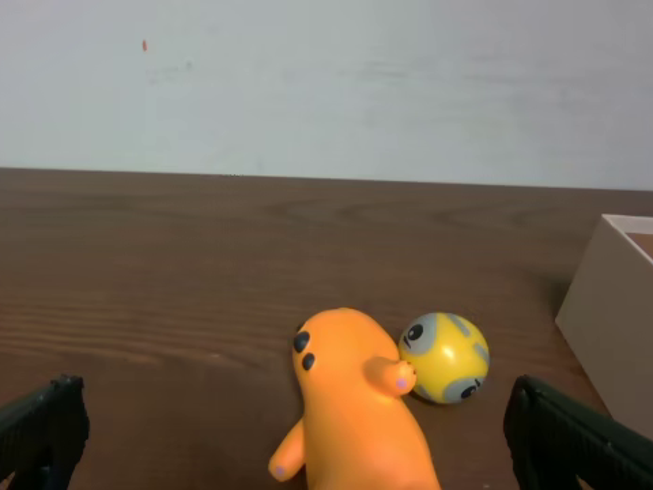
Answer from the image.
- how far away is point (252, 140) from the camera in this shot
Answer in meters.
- 0.583 metres.
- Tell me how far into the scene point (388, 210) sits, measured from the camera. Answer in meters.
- 0.543 metres.
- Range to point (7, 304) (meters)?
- 0.346 metres.
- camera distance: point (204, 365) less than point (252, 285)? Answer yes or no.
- Yes.
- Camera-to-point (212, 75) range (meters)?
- 0.535 metres.
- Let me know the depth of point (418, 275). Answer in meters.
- 0.432 metres.
